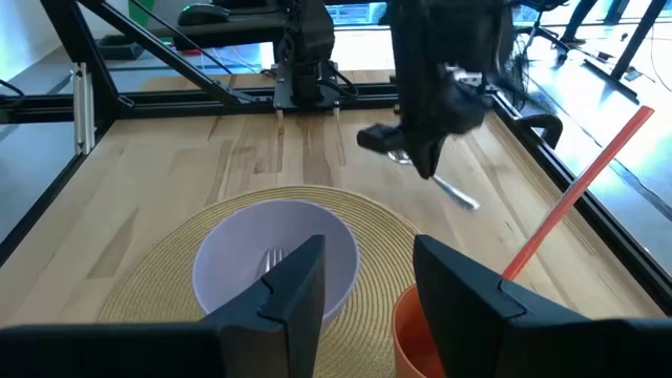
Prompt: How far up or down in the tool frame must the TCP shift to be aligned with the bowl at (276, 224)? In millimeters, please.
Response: It's 106 mm down.

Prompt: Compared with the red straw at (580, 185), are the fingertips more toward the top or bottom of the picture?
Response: The fingertips are nearer the bottom of the picture than the red straw at (580, 185).

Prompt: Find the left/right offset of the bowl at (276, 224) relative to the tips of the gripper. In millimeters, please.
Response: It's 81 mm left.

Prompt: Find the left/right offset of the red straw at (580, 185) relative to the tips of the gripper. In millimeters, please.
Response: It's 132 mm right.

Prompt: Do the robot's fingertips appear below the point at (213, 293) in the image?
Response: No.

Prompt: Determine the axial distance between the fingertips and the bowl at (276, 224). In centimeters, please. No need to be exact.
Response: Around 23 cm to go.

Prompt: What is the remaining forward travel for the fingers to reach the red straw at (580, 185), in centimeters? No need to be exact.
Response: Estimated 10 cm.

